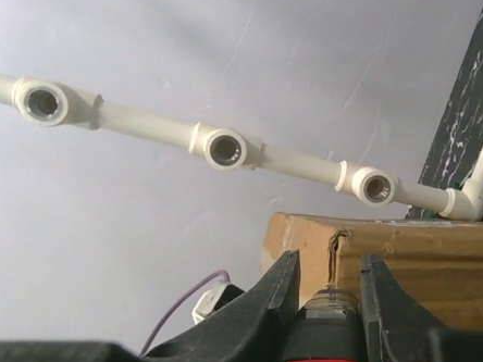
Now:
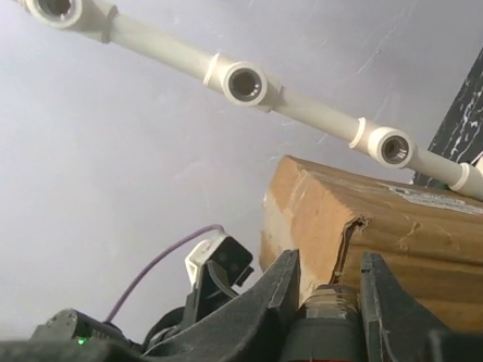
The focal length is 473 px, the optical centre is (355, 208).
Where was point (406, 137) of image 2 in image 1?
[386, 175]
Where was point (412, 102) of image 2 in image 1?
[401, 128]
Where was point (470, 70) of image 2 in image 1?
[451, 90]
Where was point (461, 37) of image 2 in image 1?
[440, 59]
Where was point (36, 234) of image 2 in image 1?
[62, 301]
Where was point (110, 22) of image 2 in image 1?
[96, 111]
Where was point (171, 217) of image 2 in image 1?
[185, 269]
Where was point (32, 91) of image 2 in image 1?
[42, 170]
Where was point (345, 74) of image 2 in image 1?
[332, 111]
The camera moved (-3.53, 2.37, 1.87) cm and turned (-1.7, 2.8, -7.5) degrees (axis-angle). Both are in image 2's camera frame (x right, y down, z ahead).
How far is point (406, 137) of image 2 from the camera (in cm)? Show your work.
Match in image 1: (386, 175)
Lens distortion: small
Corrected for the turn = (386, 175) rotated by (1.7, -2.8, 7.5) degrees = (368, 164)
Parallax in x = 368 − 406 = -38 px
Pixels from centre = 368 − 355 = 13 px
Depth = (focal length × move right − pixels from centre × move ahead) ÷ parallax = (473 × (-3.53) − 13 × 1.87) ÷ (-38) = (-1669.69 − 24.31) ÷ (-38) = -1694 ÷ (-38) = 44.6 cm
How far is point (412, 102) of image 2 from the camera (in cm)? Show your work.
Match in image 1: (401, 128)
Lens distortion: small
Corrected for the turn = (401, 128) rotated by (1.7, -2.8, 7.5) degrees = (389, 119)
Parallax in x = 389 − 412 = -23 px
Pixels from centre = 389 − 355 = 34 px
Depth = (focal length × move right − pixels from centre × move ahead) ÷ parallax = (473 × (-3.53) − 34 × 1.87) ÷ (-23) = (-1669.69 − 63.58) ÷ (-23) = -1733.27 ÷ (-23) = 75.4 cm
